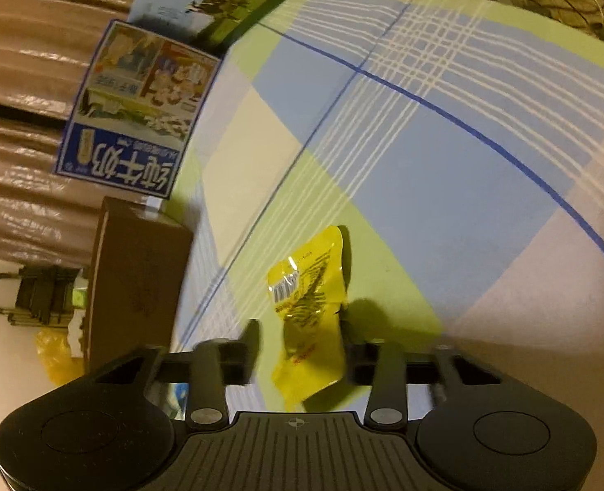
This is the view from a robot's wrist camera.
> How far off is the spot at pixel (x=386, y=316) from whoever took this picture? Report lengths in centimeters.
approximately 15cm
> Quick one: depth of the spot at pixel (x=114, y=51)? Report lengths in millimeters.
approximately 351mm
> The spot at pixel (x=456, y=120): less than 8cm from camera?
nope
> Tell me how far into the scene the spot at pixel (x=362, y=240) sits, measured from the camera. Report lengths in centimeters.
approximately 18cm
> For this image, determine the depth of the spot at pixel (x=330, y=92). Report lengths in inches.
approximately 9in
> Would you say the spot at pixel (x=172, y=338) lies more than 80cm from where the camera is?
nope
